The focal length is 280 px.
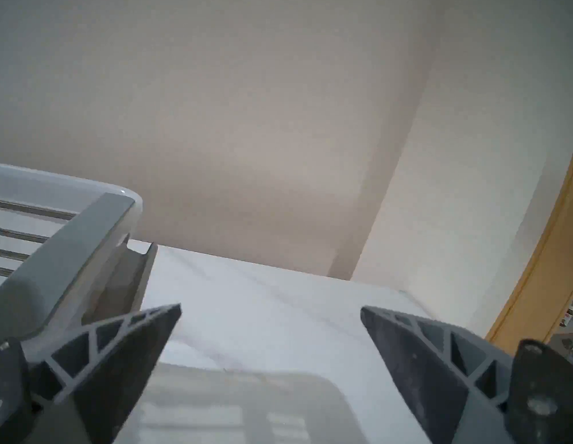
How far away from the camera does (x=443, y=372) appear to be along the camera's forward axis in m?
0.067

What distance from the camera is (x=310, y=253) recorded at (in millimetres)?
1120

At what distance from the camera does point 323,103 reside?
0.932m

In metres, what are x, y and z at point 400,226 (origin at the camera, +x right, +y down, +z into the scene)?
(0.405, 0.014, 0.989)

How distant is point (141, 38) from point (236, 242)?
2.388 ft

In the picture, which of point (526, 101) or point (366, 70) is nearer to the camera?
point (526, 101)

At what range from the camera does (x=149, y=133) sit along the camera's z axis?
839 millimetres

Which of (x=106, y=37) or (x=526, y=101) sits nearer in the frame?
(x=526, y=101)

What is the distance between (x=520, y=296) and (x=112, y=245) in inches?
36.64

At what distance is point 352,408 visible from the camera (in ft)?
1.296

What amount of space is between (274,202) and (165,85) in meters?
0.516

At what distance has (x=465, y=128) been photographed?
797 mm

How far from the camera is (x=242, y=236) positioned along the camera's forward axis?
1.029 metres

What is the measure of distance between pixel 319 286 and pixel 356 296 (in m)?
0.110

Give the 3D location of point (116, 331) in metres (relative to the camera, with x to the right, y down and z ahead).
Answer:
(-0.051, 0.032, 0.076)

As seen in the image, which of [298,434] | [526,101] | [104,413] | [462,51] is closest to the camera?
[104,413]

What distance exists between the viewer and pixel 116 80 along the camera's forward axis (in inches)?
30.05

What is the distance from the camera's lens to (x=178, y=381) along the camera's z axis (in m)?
0.349

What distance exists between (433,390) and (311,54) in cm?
98.9

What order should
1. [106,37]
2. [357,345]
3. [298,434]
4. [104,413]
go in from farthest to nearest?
[106,37], [357,345], [298,434], [104,413]

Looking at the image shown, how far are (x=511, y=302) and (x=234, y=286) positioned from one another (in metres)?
0.741

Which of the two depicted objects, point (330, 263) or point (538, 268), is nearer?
point (538, 268)

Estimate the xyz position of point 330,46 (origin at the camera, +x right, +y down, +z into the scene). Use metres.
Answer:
(0.145, -0.567, 0.872)
